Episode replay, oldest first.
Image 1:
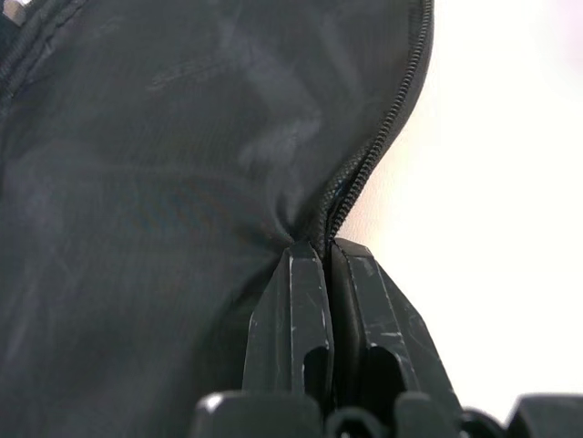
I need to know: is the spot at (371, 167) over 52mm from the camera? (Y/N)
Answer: Y.
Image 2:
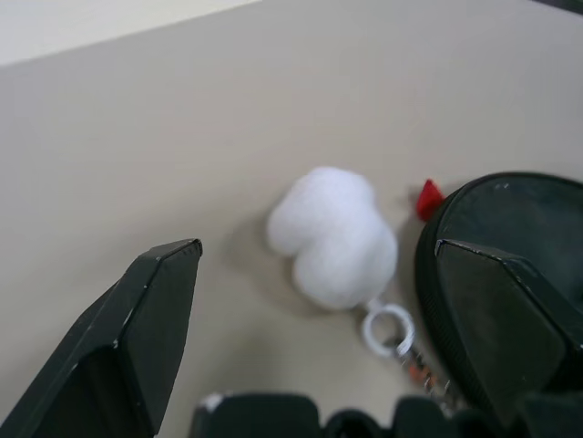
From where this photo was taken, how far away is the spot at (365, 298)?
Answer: 162mm.
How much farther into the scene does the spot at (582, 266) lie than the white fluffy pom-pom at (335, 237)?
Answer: 40mm.
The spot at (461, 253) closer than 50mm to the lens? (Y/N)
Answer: N.
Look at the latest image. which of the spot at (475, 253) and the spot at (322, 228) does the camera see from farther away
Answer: The spot at (322, 228).
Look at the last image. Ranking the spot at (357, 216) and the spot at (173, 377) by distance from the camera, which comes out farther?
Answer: The spot at (357, 216).
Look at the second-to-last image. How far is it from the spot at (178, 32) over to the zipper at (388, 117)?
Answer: 96mm.
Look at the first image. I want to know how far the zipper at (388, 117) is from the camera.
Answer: 116mm.
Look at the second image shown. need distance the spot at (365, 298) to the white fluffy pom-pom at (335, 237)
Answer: 32mm.
